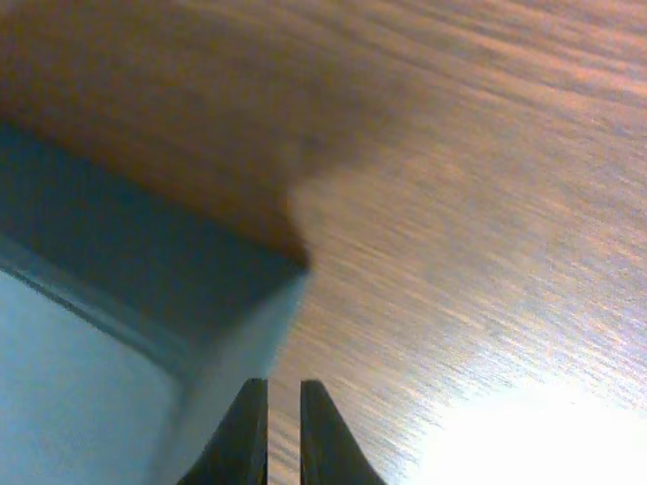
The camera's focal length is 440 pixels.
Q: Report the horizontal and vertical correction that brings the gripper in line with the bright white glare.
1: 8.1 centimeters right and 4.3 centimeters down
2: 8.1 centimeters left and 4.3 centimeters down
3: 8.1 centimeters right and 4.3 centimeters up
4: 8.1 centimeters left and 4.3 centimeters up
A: 1: 8.1 centimeters right and 4.3 centimeters down
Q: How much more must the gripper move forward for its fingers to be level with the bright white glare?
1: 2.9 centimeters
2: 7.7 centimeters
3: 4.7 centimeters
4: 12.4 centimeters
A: 1: 2.9 centimeters
